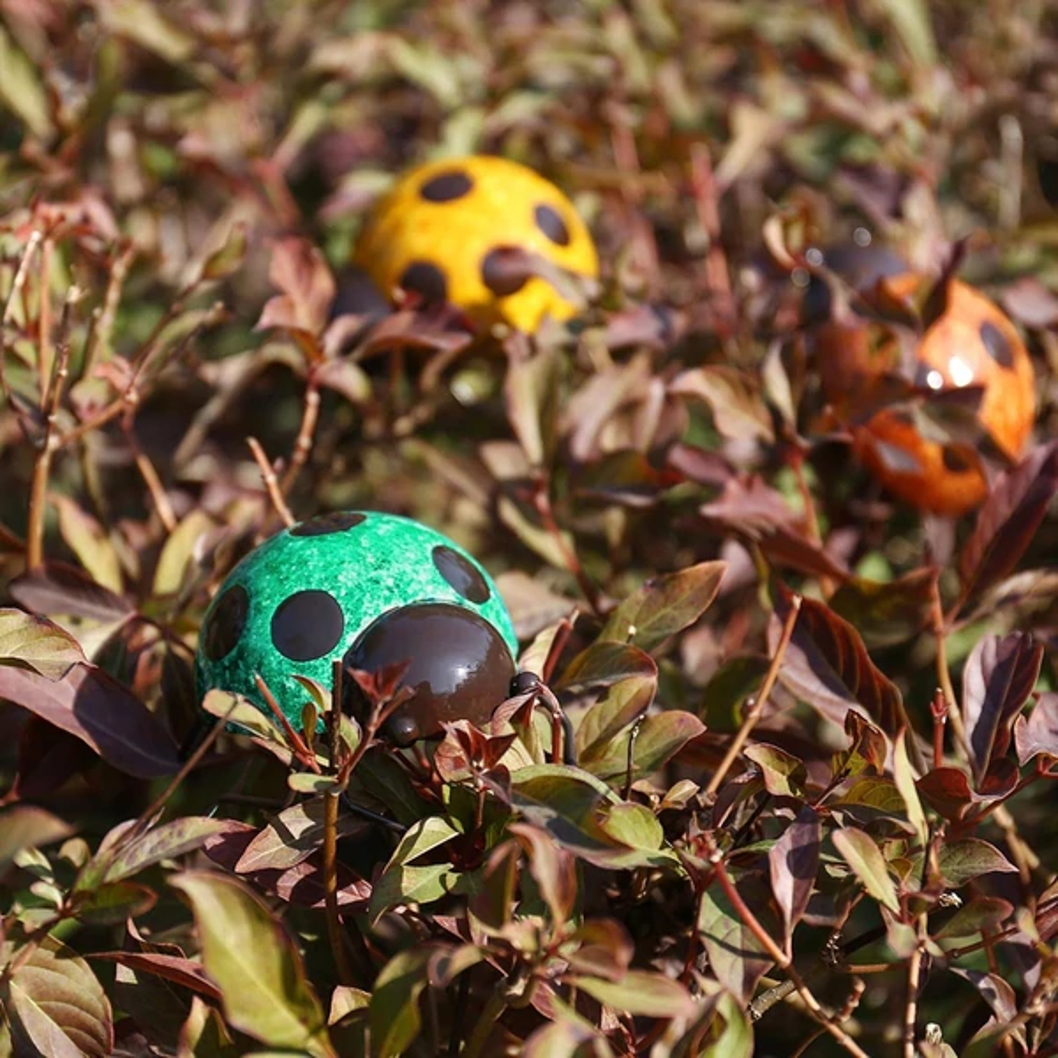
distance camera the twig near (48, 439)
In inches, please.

25.5in.

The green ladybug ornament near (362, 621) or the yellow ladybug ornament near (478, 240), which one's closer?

The green ladybug ornament.

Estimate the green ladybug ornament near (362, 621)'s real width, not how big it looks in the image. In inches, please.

3.4in.

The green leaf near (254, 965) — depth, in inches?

20.0in.

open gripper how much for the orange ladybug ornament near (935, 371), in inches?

2.7in.

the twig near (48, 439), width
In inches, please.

0.2in.

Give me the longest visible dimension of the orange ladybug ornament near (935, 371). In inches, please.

4.1in.

